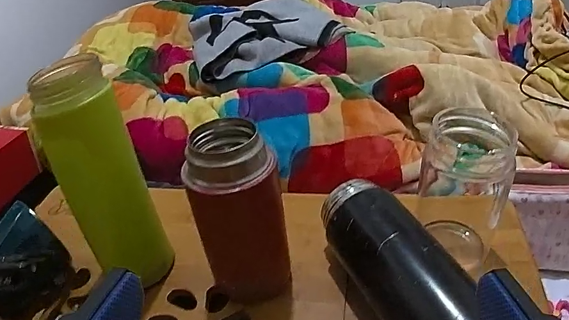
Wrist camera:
(1) Which border of the frame, right or left, lies nearest the tall green bottle at pixel (98, 168)? Return JSON.
Solution: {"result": "left"}
(2) Moving leftward in the image from the brown flask at pixel (239, 212), is the gripper heading away from or toward the teal cup? Return JSON.
Solution: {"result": "toward"}
(3) To put a marker next to the tall green bottle at pixel (98, 168) on the side farthest from the black flask at pixel (425, 308), should it go on the right or left of the tall green bottle at pixel (98, 168) in the photo? Return JSON.
Solution: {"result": "left"}
(4) Packing a shelf left to right in the order shown in the photo, does the teal cup go in after or before the black flask at pixel (425, 308)? Return JSON.
Solution: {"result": "before"}
(5) If fog creeps into the image from the bottom edge, which of the teal cup or the tall green bottle at pixel (98, 168) is swallowed first? Return JSON.
Solution: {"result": "the teal cup"}
